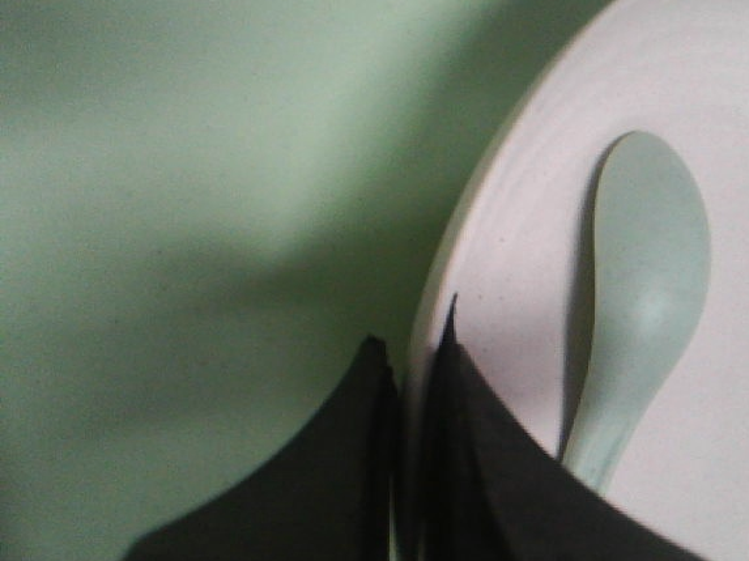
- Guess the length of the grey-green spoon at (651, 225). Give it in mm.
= 84
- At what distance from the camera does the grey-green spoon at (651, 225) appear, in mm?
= 173
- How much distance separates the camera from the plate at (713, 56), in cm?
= 18
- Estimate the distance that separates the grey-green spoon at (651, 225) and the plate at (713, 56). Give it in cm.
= 5
